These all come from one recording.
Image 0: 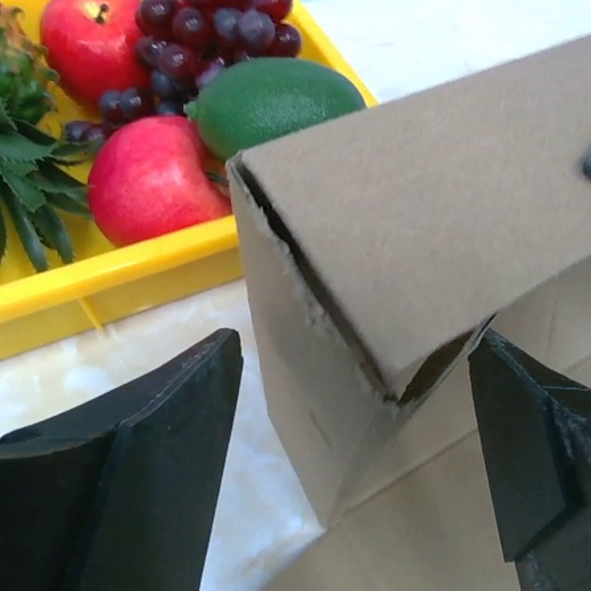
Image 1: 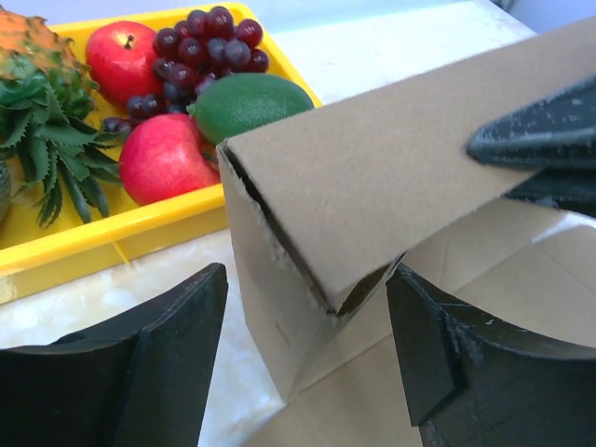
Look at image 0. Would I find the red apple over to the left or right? Left
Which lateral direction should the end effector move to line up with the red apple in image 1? Left
